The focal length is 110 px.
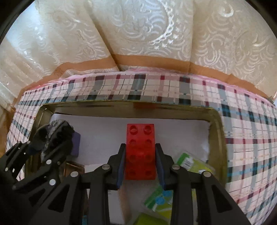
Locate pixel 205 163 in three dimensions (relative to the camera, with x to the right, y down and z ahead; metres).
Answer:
(0.082, 0.055, 0.106)

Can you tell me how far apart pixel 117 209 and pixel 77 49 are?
0.905ft

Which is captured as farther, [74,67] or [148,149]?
[74,67]

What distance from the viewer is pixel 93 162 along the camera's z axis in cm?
13.2

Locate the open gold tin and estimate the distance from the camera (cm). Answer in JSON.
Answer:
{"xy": [216, 138], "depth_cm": 9.8}

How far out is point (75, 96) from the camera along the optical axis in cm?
19.8

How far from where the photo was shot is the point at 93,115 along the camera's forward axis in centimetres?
15.4

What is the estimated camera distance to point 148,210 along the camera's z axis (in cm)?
9.8

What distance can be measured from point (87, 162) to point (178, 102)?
0.168 meters

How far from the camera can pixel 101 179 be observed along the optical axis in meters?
0.061

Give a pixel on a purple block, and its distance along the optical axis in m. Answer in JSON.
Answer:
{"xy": [76, 141], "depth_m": 0.136}

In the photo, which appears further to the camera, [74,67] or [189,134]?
[74,67]

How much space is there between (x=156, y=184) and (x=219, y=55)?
0.225 meters

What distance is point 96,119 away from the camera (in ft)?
0.509

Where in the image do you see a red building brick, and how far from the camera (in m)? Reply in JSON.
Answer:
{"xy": [140, 152], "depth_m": 0.105}

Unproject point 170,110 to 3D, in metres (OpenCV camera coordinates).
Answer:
(0.035, -0.010, 0.118)

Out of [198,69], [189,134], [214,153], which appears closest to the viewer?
[214,153]

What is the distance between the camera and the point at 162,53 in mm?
158

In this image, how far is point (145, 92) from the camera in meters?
0.176

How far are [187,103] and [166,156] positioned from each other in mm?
106
